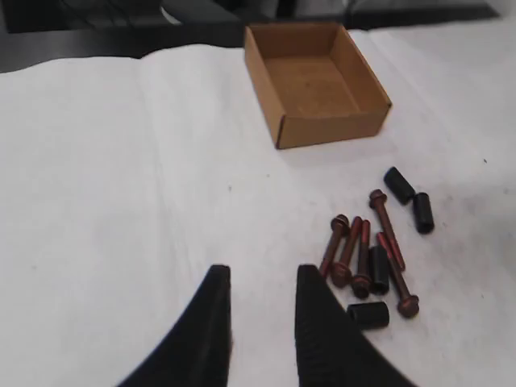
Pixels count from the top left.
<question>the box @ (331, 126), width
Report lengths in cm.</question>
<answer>13.9</answer>
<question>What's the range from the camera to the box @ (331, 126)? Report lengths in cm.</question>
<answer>42.0</answer>
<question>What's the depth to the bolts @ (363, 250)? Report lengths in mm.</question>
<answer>345</answer>
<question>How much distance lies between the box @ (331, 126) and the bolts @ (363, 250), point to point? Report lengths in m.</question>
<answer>0.139</answer>
